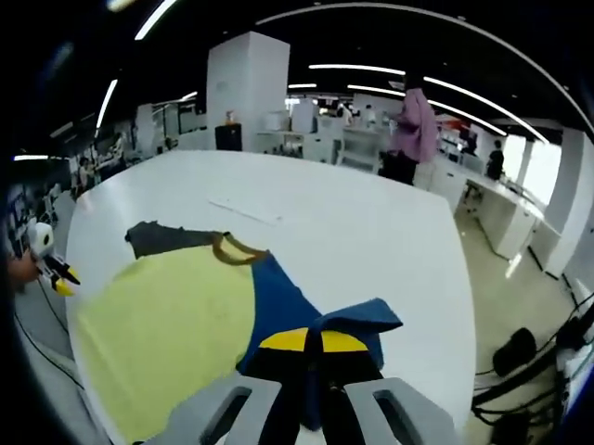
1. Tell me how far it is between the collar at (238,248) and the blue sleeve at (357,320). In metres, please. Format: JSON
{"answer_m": 0.320}
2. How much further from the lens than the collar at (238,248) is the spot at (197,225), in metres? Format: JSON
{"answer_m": 0.065}
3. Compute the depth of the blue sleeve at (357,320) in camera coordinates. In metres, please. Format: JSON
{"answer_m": 0.107}
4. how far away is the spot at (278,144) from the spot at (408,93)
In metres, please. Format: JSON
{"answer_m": 2.018}
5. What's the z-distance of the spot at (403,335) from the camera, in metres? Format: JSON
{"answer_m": 0.240}
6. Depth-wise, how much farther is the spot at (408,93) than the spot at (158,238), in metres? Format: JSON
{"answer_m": 0.748}
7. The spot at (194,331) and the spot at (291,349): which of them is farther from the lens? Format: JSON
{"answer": "spot at (194,331)"}
